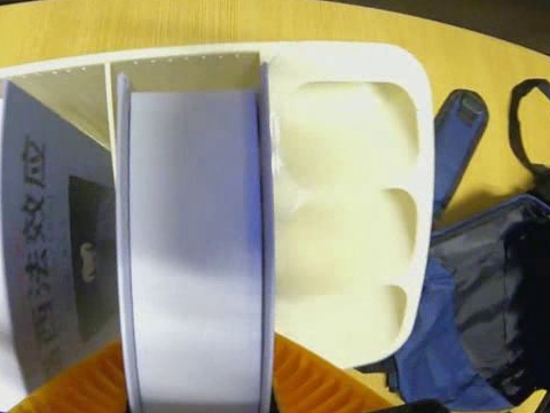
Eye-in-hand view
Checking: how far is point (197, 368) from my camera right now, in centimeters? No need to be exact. 9
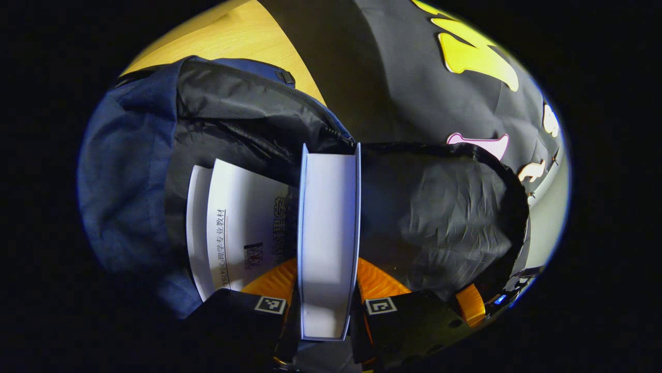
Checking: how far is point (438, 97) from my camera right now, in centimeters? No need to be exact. 26
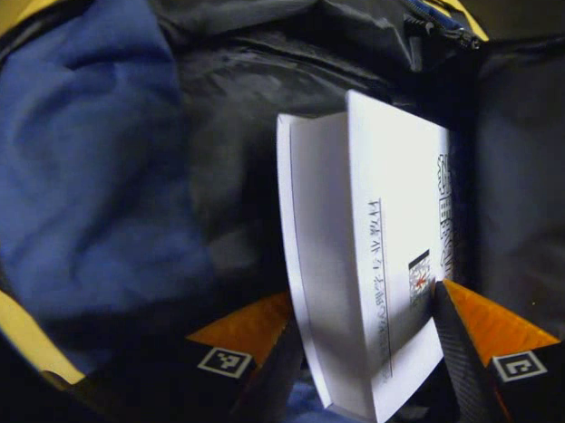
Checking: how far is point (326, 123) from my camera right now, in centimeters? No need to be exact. 8
